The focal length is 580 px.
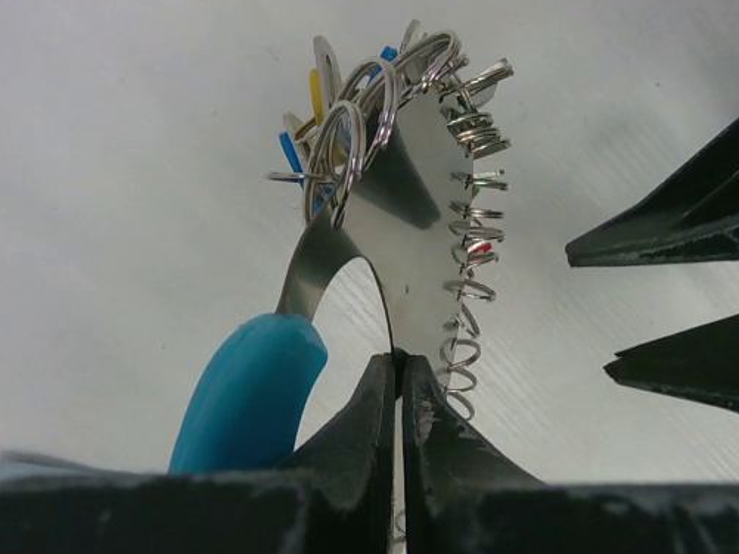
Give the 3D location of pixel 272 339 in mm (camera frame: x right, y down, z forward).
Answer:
(-13, 9, 80)

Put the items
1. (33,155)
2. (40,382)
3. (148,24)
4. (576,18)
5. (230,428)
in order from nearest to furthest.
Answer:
(230,428)
(576,18)
(148,24)
(33,155)
(40,382)

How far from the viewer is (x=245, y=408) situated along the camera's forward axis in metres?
0.07

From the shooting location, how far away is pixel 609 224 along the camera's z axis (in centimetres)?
18.1

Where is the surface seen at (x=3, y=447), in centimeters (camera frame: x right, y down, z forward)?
(-20.7, 9.7, 33.6)

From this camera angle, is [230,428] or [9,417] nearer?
[230,428]

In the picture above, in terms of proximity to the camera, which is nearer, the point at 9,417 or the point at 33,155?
the point at 33,155

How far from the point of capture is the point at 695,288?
0.27m

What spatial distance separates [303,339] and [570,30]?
0.23 m

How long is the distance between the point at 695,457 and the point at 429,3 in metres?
0.26

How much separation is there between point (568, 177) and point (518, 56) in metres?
0.06

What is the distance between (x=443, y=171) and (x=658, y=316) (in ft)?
0.63

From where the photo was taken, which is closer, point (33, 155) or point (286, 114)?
point (286, 114)

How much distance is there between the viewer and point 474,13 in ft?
0.84

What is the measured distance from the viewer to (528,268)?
0.910 ft

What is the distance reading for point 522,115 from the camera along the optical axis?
0.26 m

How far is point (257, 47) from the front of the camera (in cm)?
27.0

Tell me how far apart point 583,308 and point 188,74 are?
0.22 m

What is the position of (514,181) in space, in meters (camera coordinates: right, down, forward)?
(0.068, -0.045, 0.269)

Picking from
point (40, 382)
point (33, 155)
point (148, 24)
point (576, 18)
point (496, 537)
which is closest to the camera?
point (496, 537)

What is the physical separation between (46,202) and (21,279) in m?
0.04

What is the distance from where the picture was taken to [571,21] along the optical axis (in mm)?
251

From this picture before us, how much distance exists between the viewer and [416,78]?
0.13m
